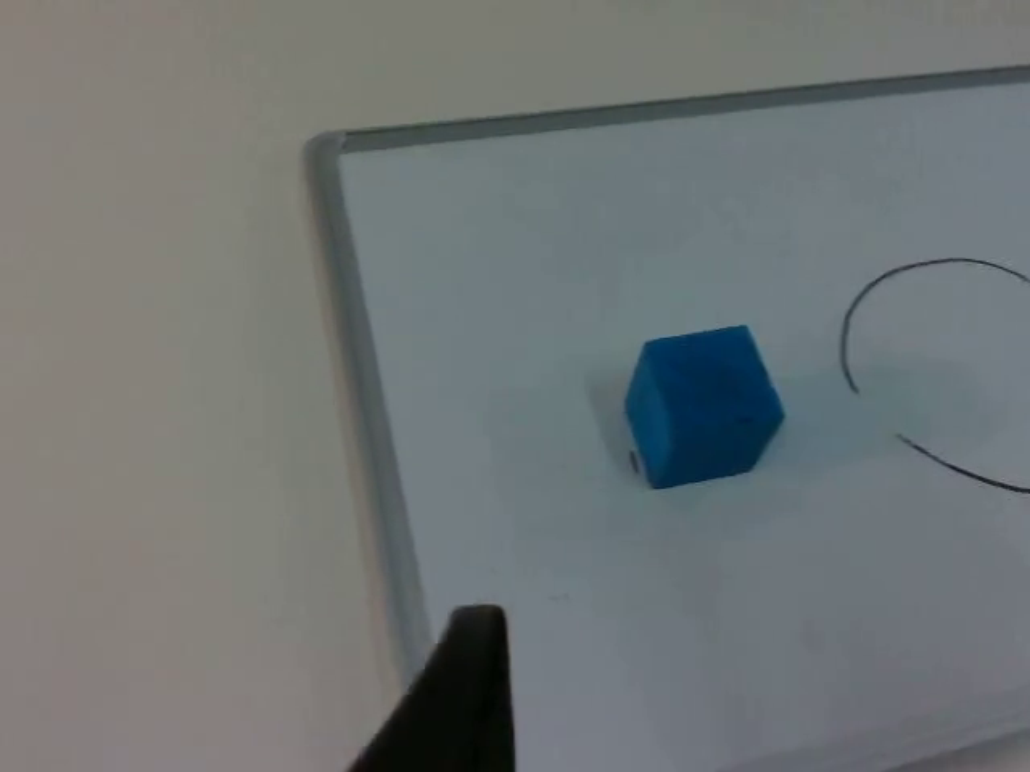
Q: Give your best guess for how wide the blue cube is. (in cm)
A: Around 6.8 cm, I'd say.
